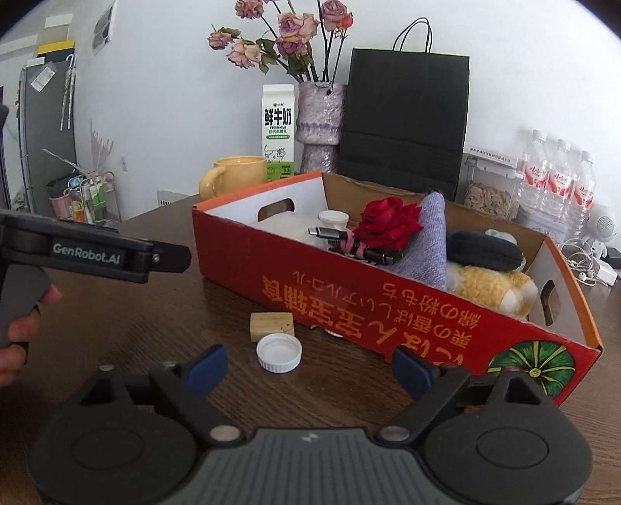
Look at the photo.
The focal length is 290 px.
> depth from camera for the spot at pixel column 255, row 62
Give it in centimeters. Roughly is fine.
Approximately 49 centimeters.
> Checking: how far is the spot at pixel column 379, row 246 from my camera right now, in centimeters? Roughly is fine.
It's about 23 centimeters away.
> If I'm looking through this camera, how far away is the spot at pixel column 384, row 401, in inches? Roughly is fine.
About 6 inches.
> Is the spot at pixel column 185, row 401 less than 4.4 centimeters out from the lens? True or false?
False.
